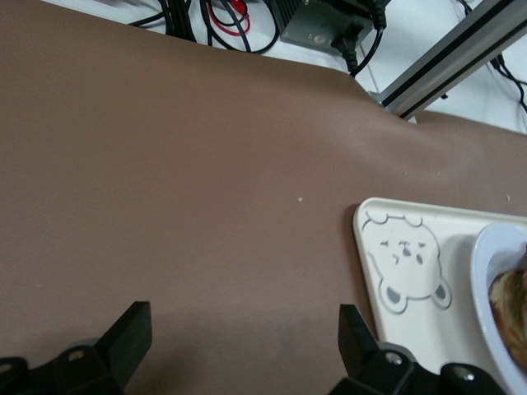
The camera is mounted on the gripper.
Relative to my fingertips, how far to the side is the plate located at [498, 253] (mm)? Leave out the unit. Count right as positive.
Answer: 275
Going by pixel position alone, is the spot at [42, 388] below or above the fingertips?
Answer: below
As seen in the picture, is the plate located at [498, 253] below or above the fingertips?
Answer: above
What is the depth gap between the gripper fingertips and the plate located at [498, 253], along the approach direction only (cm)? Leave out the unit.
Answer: 19.7
